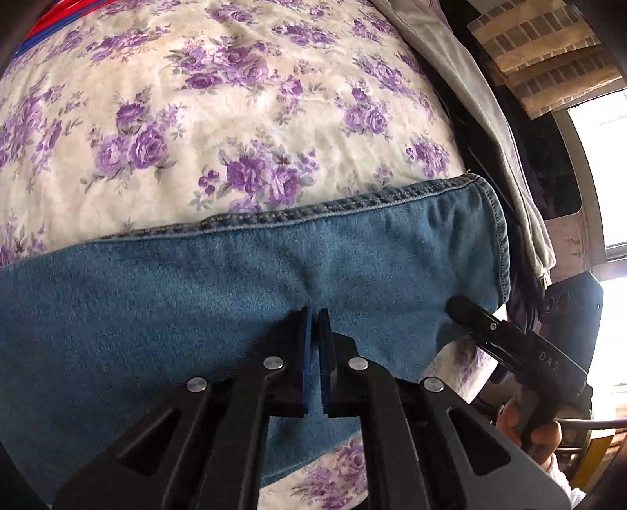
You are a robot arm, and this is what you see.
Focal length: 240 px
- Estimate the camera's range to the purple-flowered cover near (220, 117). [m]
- Approximately 0.10 meters.
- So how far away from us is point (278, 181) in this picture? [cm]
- Depth: 12 centimeters.
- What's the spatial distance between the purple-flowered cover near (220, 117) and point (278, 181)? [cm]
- approx 5 centimeters
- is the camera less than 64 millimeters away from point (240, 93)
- no
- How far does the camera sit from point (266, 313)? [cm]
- Estimated at 10 centimeters.
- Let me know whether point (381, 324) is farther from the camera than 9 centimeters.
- yes
